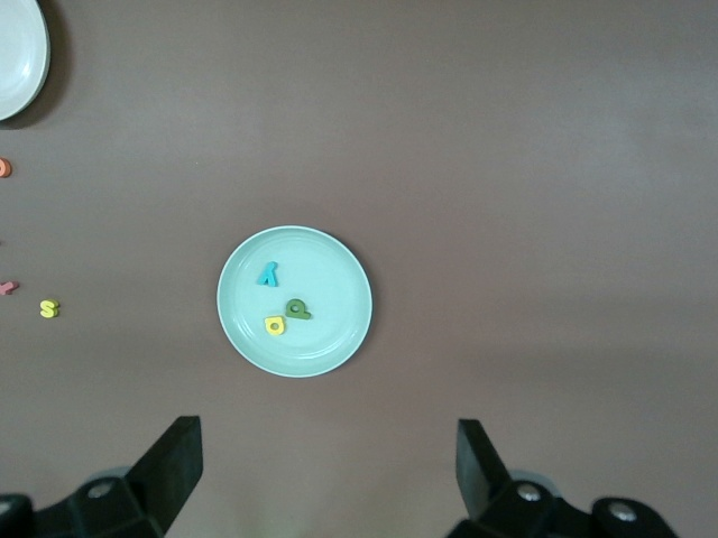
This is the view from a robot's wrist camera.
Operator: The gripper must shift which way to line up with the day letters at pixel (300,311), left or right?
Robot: Left.
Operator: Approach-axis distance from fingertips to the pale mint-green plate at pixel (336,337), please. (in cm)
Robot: About 40.4 cm.
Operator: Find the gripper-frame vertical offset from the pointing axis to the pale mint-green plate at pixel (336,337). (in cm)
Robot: 7.6 cm down.
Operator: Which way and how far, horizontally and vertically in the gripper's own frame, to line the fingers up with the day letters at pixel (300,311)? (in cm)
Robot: 6.6 cm left / 4.0 cm down.
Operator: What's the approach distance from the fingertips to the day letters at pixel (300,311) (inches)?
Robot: About 15.9 in.
